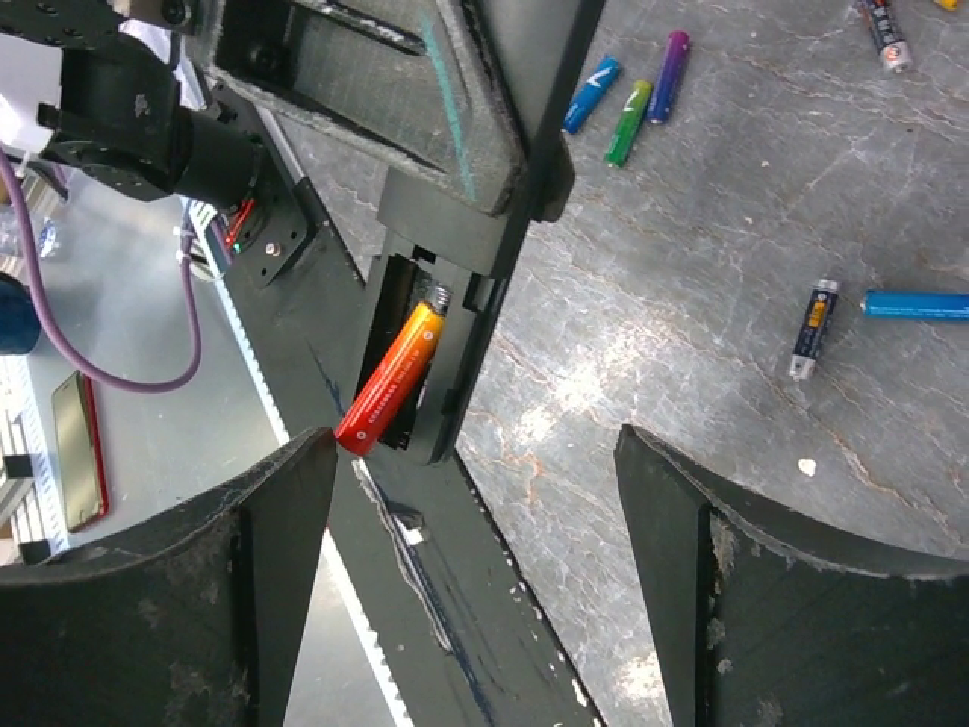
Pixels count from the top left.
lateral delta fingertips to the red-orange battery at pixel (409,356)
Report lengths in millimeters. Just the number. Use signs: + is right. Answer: -15
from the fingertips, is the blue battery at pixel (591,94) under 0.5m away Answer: yes
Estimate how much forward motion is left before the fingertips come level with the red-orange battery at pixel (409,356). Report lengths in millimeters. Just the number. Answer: 14
